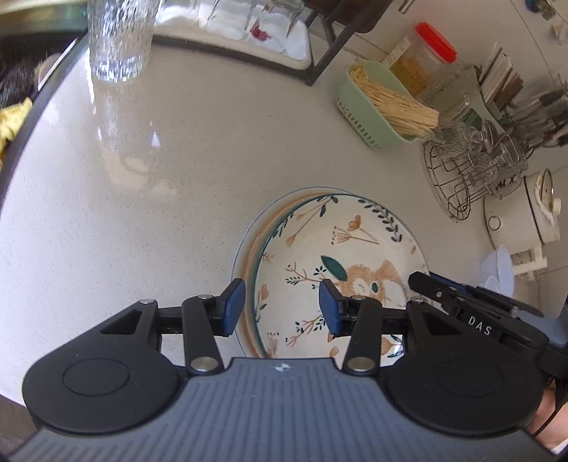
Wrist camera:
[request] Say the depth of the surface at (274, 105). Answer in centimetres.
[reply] About 30.1 centimetres.
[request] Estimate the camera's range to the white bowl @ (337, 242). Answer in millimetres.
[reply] About 234 millimetres.
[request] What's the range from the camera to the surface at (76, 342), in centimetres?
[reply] Close to 5.5 centimetres.
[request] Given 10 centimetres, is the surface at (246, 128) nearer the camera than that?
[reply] no
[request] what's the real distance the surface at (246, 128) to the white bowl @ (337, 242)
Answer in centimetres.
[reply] Estimated: 15.3 centimetres.
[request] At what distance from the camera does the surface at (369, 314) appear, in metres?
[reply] The camera is 0.087 metres from the surface at (369, 314).
